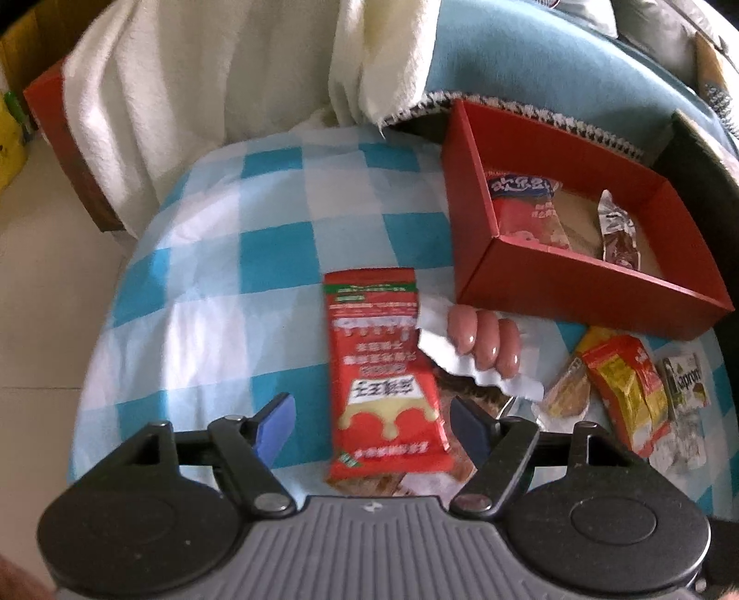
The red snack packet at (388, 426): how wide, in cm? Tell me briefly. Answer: Probably around 5.6 centimetres.
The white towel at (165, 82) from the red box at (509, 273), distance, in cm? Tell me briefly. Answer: Best guess: 32.9 centimetres.
